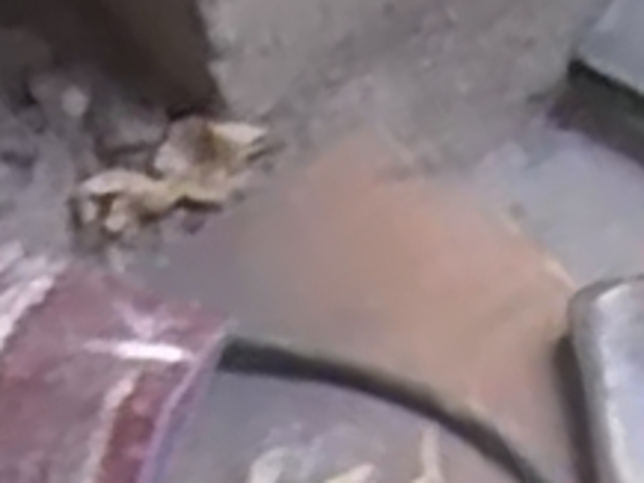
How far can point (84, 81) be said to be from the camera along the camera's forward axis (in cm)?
66.1

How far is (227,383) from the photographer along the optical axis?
61.2cm

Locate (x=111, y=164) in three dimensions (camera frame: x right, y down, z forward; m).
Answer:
(-0.066, -0.024, 0.664)

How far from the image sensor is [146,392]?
58.2cm

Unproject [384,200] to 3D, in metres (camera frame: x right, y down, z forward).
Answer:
(0.020, -0.013, 0.649)

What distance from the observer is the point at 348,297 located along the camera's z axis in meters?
0.626

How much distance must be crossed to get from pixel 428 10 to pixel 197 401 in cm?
16.5

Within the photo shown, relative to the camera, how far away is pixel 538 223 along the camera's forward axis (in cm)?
63.8

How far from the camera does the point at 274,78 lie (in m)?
0.656

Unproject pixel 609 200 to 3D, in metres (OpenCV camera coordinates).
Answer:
(0.089, -0.013, 0.639)

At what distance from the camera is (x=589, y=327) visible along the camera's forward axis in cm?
59.9

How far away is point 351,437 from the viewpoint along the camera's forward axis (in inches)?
23.73

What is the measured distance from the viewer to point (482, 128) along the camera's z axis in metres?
0.659
